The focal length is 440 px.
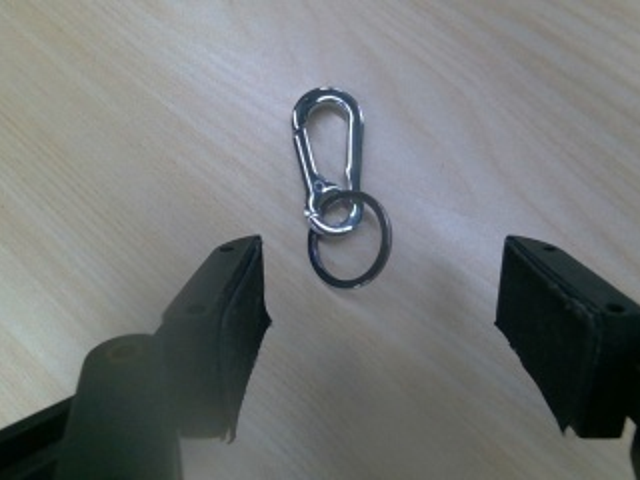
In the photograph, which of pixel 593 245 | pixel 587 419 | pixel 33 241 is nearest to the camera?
pixel 587 419

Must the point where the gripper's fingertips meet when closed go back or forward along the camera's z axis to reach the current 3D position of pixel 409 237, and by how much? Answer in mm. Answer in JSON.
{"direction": "forward", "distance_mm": 30}

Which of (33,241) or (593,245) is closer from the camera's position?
(593,245)

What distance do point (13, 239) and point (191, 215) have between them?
0.064m

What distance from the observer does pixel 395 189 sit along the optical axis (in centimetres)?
14.3

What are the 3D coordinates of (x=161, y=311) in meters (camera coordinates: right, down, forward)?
(-0.053, 0.024, 0.149)

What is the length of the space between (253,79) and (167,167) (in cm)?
4.3

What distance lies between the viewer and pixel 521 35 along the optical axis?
5.61 inches

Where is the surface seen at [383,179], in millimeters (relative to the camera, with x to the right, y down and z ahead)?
(21, -20, 144)

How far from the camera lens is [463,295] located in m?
0.138

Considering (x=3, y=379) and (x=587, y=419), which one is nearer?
(x=587, y=419)

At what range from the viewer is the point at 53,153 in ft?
0.517

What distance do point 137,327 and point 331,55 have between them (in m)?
0.114

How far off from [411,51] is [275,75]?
0.047 m

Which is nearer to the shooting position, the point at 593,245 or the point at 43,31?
the point at 593,245

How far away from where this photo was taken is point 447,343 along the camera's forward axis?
0.137 m

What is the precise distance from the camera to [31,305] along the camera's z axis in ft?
0.504

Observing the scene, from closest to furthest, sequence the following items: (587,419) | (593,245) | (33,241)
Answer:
(587,419)
(593,245)
(33,241)

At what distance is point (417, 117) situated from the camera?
144mm

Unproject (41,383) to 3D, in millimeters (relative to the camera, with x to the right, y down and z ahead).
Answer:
(-94, 48, 151)

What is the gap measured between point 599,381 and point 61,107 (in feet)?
0.588

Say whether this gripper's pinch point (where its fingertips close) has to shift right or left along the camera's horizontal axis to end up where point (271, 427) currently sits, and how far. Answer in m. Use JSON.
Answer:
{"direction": "left", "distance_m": 0.031}

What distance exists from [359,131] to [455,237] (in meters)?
0.047

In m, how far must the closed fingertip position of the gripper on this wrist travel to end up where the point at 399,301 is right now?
0.033

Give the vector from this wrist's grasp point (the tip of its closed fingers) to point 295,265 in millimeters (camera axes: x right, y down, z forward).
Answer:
(-23, 2, 33)

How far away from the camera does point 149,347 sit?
0.229 ft

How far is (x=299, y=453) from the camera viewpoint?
14.0 cm
